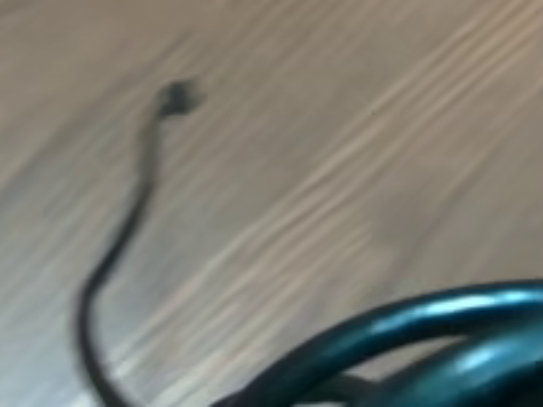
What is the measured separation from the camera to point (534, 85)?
1.806ft

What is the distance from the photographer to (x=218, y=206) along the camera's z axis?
18.12 inches

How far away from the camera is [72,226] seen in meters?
0.44

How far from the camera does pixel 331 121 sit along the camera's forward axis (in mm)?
506

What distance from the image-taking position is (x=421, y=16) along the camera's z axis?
566mm

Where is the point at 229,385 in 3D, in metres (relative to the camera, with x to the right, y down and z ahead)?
(-0.021, 0.090, 0.407)

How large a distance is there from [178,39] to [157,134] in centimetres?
7.4

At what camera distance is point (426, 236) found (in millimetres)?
474

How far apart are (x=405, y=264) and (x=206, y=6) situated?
211 millimetres

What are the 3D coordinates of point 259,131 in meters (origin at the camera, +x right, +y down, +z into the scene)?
(-0.008, -0.041, 0.492)

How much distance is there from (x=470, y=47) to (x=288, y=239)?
19.8cm

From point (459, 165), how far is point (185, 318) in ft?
0.64

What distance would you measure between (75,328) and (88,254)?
4.3cm

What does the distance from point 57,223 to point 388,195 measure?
7.35 inches

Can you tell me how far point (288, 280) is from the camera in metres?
0.44

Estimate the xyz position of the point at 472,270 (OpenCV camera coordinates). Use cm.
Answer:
(11.0, 3.7, 46.8)

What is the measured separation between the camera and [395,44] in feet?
1.80

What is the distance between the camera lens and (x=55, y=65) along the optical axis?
493 mm
